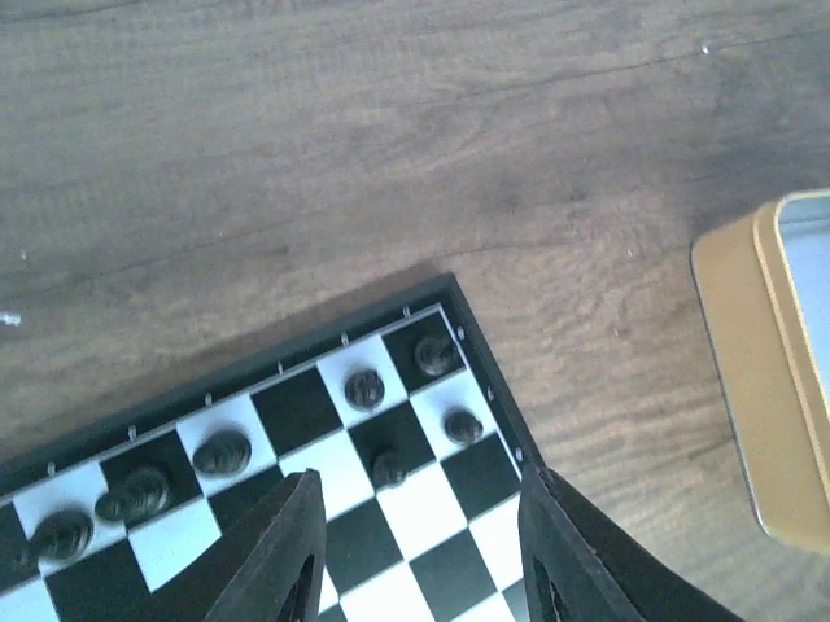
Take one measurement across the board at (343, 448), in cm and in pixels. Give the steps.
Actual span ≈ 21.1 cm
Edges: (40, 448), (536, 448)
Span in the image = 536 − 40 = 496 px
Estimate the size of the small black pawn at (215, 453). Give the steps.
Actual span ≈ 2.3 cm
Edges: (195, 453), (250, 453)
Span in the image = 250 − 195 = 55 px
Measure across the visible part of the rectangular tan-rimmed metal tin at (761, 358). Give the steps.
Actual span ≈ 17.0 cm
Edges: (761, 207), (761, 522)
Span in the image = 522 − 207 = 315 px
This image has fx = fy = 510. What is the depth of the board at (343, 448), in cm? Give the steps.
Depth = focal length × actual span ÷ span in the image = 510 × 21.1 ÷ 496 = 21.7 cm
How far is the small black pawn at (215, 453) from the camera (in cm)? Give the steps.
Depth = focal length × actual span ÷ span in the image = 510 × 2.3 ÷ 55 = 21.3 cm
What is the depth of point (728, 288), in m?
0.269
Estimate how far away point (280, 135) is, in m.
0.262
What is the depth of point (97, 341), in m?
0.226
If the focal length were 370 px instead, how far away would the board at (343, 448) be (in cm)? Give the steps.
Depth = focal length × actual span ÷ span in the image = 370 × 21.1 ÷ 496 = 15.7 cm
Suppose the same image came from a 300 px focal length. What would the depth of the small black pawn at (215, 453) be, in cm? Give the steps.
Depth = focal length × actual span ÷ span in the image = 300 × 2.3 ÷ 55 = 12.5 cm
